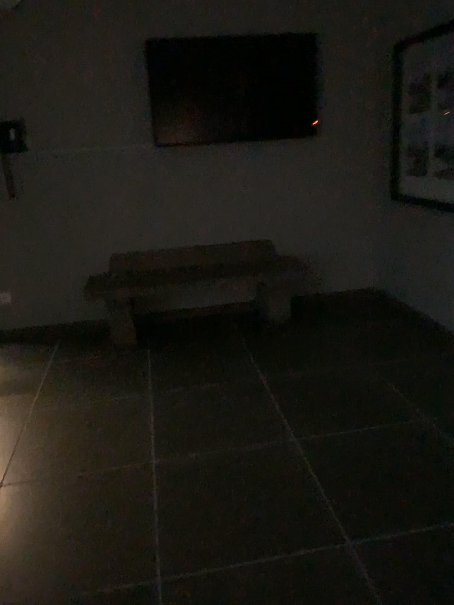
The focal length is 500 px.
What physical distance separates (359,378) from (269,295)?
115 centimetres

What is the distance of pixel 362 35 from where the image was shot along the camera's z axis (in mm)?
3850

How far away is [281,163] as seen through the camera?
159 inches

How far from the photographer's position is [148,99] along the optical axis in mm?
3717

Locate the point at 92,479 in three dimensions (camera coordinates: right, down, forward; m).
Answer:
(-0.60, 0.83, 2.25)

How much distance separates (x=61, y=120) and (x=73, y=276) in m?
1.19

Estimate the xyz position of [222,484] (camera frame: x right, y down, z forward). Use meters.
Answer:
(-0.02, 0.81, 2.16)

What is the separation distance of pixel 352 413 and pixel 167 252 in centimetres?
202

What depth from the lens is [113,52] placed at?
11.9 feet

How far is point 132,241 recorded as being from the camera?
13.3ft

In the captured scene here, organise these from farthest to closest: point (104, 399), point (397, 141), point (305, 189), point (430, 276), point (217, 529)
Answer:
point (305, 189) > point (397, 141) > point (430, 276) > point (104, 399) > point (217, 529)

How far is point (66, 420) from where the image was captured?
276cm

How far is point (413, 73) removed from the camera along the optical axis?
11.6 feet

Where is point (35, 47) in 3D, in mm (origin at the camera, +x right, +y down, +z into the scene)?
(-1346, -1758, 3547)

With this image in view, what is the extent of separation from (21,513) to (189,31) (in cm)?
328

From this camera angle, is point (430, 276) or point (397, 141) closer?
point (430, 276)

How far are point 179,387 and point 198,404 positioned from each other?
0.25 meters

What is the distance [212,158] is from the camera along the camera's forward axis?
3.96m

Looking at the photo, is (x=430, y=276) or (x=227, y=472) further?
(x=430, y=276)

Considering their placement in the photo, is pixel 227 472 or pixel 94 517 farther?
pixel 227 472

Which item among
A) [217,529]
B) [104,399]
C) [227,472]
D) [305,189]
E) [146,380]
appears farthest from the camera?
[305,189]

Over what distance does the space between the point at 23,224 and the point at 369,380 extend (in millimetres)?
2780

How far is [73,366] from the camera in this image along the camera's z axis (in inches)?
136
